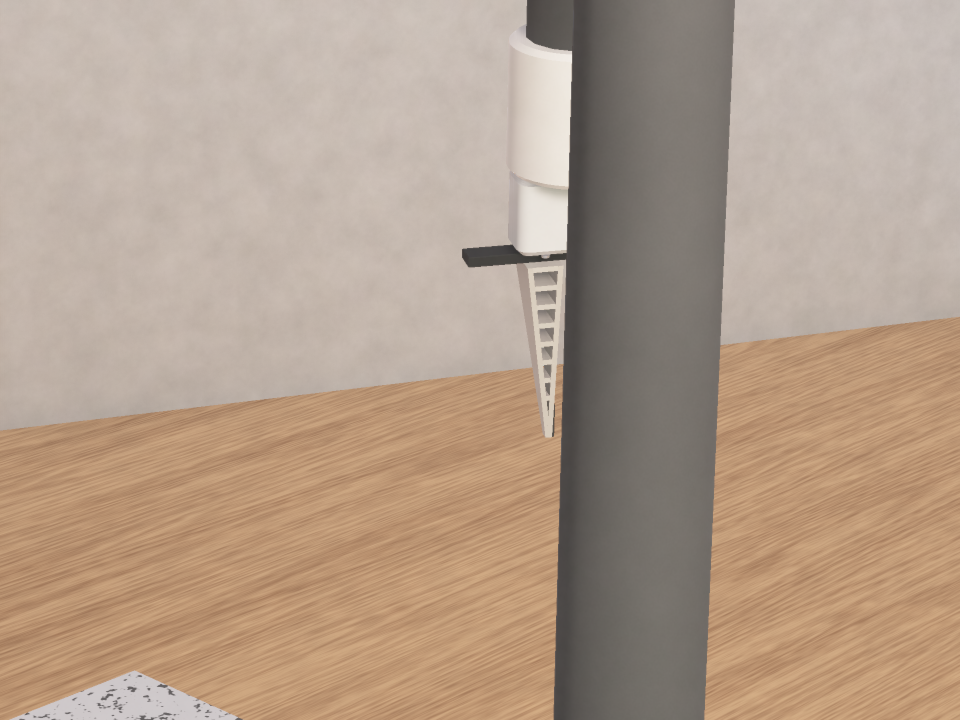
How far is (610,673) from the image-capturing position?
0.895 metres

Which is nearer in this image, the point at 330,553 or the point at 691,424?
the point at 691,424

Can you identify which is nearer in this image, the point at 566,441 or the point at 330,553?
the point at 566,441

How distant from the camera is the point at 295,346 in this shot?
403.5cm

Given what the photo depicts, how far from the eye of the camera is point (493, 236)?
13.513ft

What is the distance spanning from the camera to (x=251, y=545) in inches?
136.48

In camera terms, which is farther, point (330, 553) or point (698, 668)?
point (330, 553)

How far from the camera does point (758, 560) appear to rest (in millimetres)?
3453

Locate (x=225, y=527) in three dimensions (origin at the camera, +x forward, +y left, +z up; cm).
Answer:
(352.6, 34.6, -22.7)

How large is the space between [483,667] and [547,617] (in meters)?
0.172

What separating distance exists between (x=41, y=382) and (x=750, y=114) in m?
1.235

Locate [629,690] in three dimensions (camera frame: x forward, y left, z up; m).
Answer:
(0.895, -0.052, -0.114)

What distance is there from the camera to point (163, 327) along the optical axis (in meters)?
3.936

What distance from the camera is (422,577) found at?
132.84 inches

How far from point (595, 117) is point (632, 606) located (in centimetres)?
16.8

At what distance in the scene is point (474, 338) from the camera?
4.159 meters

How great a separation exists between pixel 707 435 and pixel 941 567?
2.623 m

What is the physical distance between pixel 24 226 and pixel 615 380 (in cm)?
302.1

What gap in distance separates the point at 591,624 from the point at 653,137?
17.1 centimetres

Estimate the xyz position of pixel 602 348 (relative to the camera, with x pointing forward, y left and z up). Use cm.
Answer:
(87.1, -4.1, 0.4)

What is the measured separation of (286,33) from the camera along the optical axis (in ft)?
12.721
